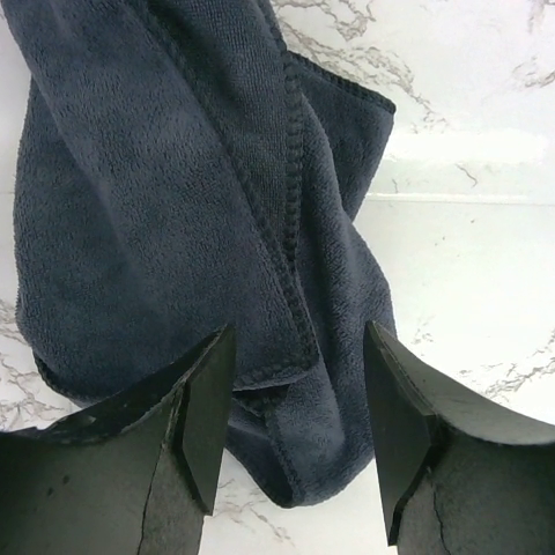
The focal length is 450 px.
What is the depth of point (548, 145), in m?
0.219
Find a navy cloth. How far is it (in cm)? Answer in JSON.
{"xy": [197, 168], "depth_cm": 15.7}
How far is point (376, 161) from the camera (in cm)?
20.8
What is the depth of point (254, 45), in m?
0.143
